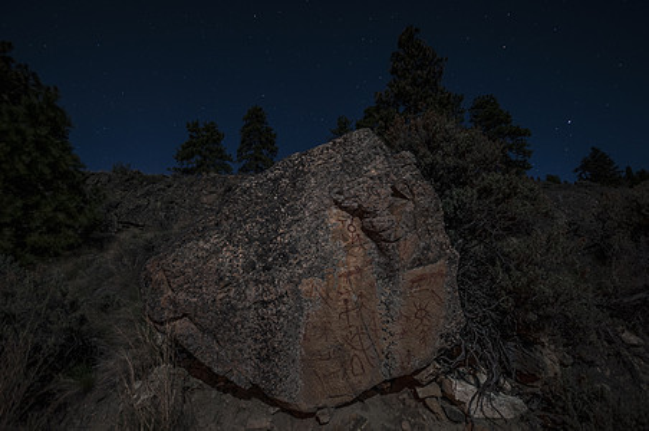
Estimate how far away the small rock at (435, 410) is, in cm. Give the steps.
Opposite edges: (424, 398), (445, 419)
Real size ~ 28.8 cm
Apparent size = sqrt((445 - 424)**2 + (419 - 398)**2) = 30 px
Focal length ~ 250 px
Depth = focal length * real size / apparent size = 250 * 28.8 / 30 = 240.0 cm
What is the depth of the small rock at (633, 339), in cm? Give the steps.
Opposite edges: (621, 333), (642, 346)
Real size ~ 31.3 cm
Apparent size = sqrt((642 - 621)**2 + (346 - 333)**2) = 25 px
Depth = focal length * real size / apparent size = 250 * 31.3 / 25 = 313.0 cm
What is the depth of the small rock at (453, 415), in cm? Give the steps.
Opposite edges: (441, 404), (463, 422)
Real size ~ 27.4 cm
Apparent size = sqrt((463 - 441)**2 + (422 - 404)**2) = 28 px
Depth = focal length * real size / apparent size = 250 * 27.4 / 28 = 244.6 cm
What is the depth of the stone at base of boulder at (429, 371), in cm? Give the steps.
Opposite edges: (417, 383), (440, 365)
Real size ~ 30.2 cm
Apparent size = sqrt((440 - 417)**2 + (383 - 365)**2) = 29 px
Depth = focal length * real size / apparent size = 250 * 30.2 / 29 = 260.3 cm
